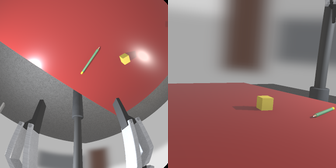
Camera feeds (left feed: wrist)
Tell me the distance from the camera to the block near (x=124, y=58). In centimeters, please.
about 28.0 cm

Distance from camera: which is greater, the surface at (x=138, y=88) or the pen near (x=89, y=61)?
the surface at (x=138, y=88)

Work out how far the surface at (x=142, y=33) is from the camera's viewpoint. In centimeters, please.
about 23.6 cm

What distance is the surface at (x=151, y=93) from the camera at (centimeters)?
about 158.5 cm

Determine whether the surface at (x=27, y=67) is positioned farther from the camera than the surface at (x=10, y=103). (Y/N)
N

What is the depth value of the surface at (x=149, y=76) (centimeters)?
about 39.2 cm

